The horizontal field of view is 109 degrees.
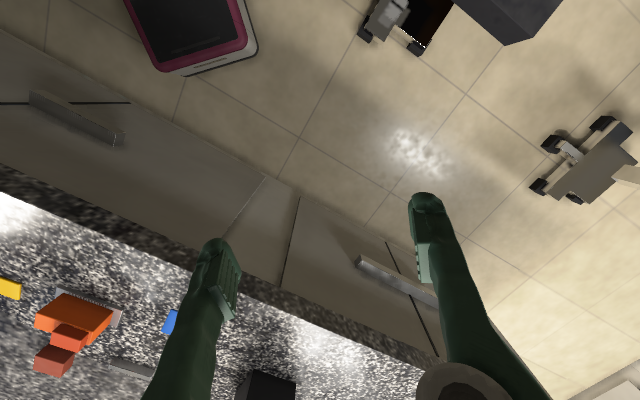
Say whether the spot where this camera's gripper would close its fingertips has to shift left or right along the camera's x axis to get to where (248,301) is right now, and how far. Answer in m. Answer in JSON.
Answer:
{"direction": "left", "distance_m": 0.150}

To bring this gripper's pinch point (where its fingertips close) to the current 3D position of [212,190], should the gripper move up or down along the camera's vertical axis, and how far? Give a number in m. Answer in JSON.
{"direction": "up", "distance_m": 0.055}

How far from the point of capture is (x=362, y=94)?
3.703ft

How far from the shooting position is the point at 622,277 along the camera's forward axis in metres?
1.563

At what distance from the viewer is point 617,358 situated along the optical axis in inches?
74.43

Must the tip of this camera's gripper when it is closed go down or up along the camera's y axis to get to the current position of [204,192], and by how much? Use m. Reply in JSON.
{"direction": "up", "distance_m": 0.047}

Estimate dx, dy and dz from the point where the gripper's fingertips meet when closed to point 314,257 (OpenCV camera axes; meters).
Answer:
(-0.019, 0.180, 0.672)

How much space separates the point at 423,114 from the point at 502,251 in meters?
1.055

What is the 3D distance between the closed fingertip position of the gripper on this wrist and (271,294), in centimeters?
43.9

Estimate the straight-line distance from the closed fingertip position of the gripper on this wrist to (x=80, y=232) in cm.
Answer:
52.4

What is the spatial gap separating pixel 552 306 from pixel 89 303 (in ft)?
8.301

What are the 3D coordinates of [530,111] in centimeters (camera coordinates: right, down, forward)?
(105.6, -44.4, 115.5)

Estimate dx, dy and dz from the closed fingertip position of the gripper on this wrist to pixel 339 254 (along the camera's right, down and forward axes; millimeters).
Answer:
(78, 196, 782)

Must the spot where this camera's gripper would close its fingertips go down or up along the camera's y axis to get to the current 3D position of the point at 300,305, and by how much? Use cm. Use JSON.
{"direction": "down", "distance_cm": 22.3}

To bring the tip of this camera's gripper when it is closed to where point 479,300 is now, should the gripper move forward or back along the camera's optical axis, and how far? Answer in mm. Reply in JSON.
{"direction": "back", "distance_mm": 70}

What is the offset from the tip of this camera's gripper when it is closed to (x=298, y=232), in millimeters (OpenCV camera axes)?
(-82, 104, 753)

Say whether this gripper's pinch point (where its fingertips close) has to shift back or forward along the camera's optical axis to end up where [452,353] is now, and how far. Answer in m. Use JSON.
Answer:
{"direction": "back", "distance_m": 0.078}

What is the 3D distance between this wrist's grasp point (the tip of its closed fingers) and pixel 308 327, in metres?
0.464

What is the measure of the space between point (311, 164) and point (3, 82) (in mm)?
1082

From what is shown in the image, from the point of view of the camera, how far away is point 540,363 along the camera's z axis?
1.920 metres
